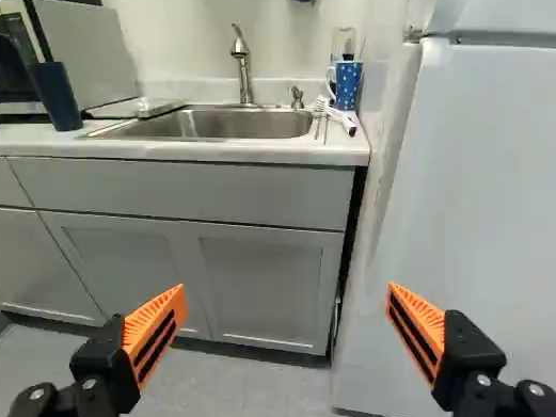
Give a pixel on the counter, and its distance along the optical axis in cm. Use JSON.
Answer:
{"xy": [201, 151], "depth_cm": 57.6}

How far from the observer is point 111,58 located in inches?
37.76

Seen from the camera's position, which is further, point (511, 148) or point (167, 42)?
point (167, 42)

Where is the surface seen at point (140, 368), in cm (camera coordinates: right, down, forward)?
(-6.8, 7.9, 11.9)

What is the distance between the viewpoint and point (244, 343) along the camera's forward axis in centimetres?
90.8

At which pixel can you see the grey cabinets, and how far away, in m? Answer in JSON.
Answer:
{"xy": [178, 197], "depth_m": 0.650}

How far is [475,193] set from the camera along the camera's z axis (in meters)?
0.383

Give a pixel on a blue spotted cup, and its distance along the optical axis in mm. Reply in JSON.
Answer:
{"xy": [347, 87], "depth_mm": 865}

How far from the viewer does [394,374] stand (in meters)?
0.632

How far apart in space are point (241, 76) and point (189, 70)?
0.849 ft

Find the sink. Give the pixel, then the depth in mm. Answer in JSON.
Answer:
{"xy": [217, 124], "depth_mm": 1003}

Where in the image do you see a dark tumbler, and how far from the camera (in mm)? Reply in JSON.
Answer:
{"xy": [57, 97], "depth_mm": 688}

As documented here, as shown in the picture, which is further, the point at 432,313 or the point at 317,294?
the point at 317,294

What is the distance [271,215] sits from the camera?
24.82 inches

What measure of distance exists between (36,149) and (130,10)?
0.706 metres

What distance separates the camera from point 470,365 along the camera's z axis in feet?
0.326

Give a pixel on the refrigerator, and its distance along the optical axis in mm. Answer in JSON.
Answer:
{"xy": [509, 213], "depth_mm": 387}

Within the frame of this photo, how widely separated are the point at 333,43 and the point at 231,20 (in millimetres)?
383

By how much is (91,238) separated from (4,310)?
2.755 feet

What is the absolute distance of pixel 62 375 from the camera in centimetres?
89.4

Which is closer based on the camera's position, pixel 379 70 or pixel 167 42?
pixel 379 70

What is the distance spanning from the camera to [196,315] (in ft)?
2.970

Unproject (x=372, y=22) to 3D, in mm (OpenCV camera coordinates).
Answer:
(245, -476, 691)
